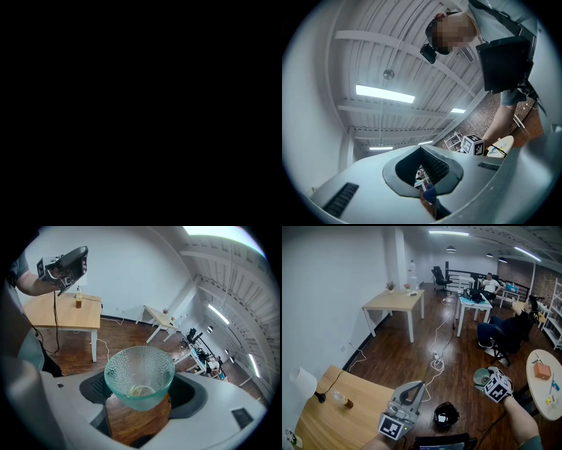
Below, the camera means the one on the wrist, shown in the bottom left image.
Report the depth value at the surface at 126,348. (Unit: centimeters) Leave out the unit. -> 137.1
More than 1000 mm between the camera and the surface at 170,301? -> Yes
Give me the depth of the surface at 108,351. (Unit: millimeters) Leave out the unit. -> 1113
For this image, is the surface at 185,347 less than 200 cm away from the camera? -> No
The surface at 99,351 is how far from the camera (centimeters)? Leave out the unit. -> 102.0
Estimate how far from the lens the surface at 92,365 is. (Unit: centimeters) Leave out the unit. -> 81.5
